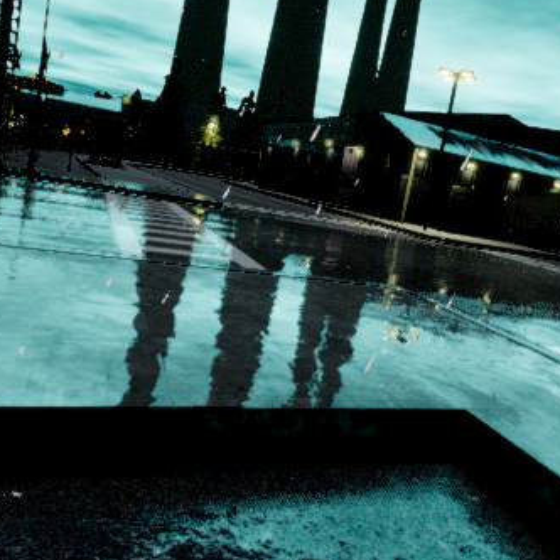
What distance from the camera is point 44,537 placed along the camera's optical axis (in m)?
3.07

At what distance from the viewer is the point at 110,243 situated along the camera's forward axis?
11.0 meters

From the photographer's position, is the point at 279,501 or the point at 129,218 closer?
the point at 279,501

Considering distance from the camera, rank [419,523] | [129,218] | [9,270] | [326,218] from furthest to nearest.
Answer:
[326,218] > [129,218] > [9,270] > [419,523]

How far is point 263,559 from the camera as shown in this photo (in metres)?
3.15

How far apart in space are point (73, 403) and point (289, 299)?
4296 millimetres

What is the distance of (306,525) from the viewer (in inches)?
138

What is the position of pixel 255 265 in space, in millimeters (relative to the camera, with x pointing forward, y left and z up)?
(11412, 487, 329)

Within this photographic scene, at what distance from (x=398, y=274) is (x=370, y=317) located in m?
6.91

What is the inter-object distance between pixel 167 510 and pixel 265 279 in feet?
18.1

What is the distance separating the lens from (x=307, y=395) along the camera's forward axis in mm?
4327

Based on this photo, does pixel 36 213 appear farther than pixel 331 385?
Yes

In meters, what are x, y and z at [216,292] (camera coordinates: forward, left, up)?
(7.24, 0.82, -0.15)

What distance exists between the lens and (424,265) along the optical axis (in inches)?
661

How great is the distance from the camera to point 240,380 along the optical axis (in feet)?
14.5

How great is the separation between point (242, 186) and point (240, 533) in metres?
56.7

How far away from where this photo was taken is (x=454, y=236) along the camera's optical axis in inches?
1263

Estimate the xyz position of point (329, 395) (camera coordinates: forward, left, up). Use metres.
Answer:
(4.40, -0.41, -0.92)

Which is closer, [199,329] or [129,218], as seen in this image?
[199,329]

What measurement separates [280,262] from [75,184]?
13464 mm

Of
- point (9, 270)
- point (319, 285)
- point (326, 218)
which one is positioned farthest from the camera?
point (326, 218)

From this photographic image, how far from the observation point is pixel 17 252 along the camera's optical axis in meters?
7.60

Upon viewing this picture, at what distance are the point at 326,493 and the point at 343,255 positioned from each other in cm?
1215
